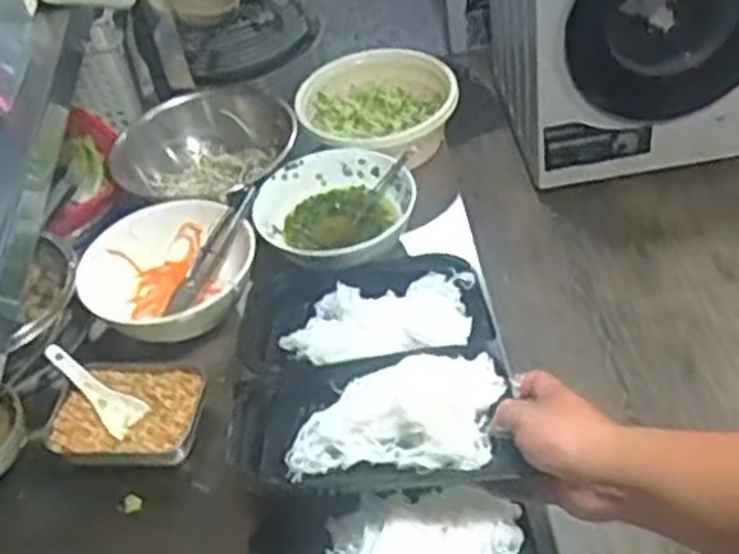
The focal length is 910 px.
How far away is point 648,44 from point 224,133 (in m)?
1.36

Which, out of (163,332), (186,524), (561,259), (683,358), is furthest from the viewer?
(561,259)

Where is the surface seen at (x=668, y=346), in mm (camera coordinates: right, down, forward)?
(643, 150, 1927)

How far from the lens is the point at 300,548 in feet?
2.49

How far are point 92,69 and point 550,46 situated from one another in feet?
3.87

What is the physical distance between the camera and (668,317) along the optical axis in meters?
1.98

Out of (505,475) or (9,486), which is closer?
(505,475)

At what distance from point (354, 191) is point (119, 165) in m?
0.27

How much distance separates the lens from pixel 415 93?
3.899 ft

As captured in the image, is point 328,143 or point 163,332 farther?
point 328,143

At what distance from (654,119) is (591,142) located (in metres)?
0.17

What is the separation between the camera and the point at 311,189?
1.07 metres

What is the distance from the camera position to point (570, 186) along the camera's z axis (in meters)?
2.33

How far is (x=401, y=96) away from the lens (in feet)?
3.79

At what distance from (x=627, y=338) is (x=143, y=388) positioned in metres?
1.30

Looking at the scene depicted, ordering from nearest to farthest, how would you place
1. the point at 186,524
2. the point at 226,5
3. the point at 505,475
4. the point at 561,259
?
the point at 505,475
the point at 186,524
the point at 226,5
the point at 561,259

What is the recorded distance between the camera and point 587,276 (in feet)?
6.84

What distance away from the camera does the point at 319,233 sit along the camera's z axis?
1.04 meters

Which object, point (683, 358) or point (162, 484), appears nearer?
point (162, 484)

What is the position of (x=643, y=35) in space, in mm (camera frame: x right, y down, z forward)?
(659, -581, 2143)

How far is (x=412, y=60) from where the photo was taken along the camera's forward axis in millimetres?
1169

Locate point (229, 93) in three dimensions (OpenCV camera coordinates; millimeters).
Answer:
(-175, -230, 1152)

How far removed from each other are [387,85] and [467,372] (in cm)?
56.3
